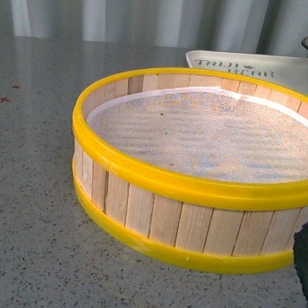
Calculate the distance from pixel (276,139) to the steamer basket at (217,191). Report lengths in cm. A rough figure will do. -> 17 centimetres
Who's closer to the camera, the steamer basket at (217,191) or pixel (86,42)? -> The steamer basket at (217,191)
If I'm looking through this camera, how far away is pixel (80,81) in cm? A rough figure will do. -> 53 centimetres
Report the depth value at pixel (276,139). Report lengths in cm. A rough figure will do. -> 35 centimetres
